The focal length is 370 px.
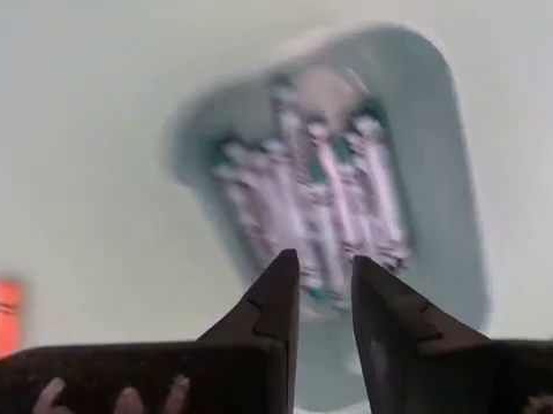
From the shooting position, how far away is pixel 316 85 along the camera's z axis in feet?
0.52

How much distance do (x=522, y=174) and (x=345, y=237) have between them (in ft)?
0.32

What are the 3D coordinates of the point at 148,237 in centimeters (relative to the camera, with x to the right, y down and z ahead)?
(-5.7, 1.4, 16.9)

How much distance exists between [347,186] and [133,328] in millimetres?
123

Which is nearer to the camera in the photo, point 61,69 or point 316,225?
point 61,69

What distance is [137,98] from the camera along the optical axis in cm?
15.1

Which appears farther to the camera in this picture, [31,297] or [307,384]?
[307,384]

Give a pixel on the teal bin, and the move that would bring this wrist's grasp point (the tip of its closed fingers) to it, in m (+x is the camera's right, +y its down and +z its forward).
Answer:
(439,173), offset (0.063, -0.035, 0.068)

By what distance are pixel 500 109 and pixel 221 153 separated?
13.2 centimetres

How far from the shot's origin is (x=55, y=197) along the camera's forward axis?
0.16 m

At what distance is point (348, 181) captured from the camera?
17.0 cm

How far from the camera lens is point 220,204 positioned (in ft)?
0.55

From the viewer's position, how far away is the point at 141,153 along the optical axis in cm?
15.7

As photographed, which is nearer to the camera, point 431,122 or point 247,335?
point 247,335

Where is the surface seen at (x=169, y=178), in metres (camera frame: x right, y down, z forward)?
(-0.046, -0.012, 0.162)

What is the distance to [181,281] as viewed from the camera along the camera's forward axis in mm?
177

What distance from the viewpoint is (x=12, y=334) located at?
17.1 cm

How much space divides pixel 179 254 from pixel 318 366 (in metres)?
0.10
